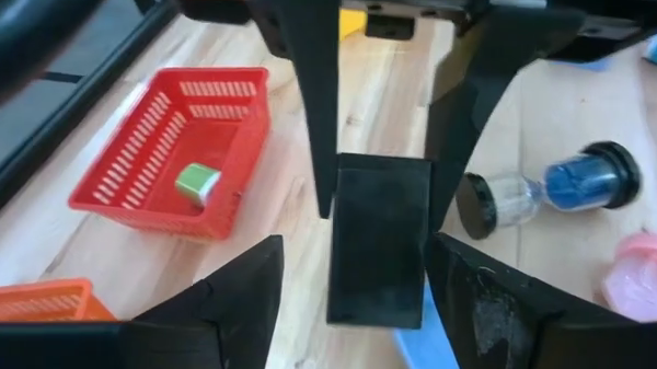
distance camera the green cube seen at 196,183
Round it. ~28 cm
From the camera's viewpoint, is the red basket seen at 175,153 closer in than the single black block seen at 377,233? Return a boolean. false
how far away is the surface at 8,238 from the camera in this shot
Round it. ~31 cm
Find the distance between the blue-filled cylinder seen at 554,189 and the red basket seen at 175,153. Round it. ~32 cm
